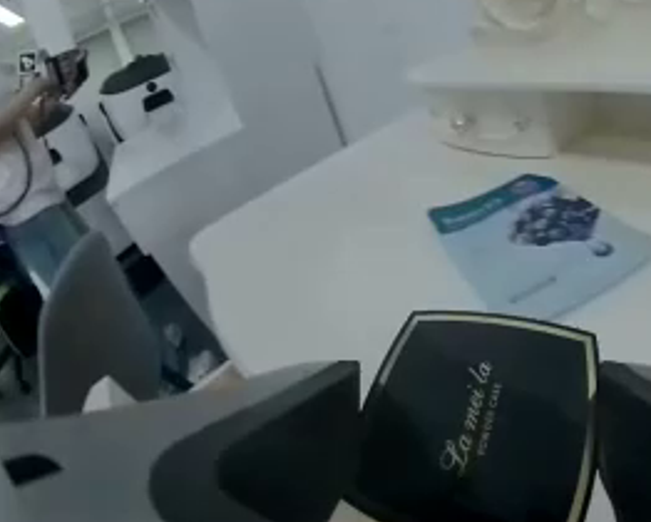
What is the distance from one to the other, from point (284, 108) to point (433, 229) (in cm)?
78.8

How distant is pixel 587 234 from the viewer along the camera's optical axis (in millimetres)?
209

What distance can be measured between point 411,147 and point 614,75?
0.899ft

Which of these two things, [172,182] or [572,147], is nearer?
[572,147]

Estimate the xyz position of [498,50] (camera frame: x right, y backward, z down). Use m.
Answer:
(0.185, -0.355, -0.241)

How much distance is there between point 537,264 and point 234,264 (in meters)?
0.283

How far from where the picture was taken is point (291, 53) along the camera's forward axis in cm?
90.9

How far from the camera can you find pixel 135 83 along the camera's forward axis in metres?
1.864

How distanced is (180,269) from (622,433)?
103.3 cm

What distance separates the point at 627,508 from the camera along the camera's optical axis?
0.212 feet

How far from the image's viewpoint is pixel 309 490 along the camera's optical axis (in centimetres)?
8.5

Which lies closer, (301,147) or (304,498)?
(304,498)

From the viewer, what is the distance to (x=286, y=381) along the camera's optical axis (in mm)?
90

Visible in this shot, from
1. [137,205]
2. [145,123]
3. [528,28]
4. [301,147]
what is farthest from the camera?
[145,123]

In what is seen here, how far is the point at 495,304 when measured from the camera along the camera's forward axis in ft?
0.693

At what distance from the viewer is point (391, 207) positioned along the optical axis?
0.353m

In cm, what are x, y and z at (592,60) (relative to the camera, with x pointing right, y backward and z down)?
(22.0, -23.4, -17.0)

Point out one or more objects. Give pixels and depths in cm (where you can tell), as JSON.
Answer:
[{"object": "blue packet", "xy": [542, 232], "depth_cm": 23.0}, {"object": "black makeup compact", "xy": [483, 433]}]
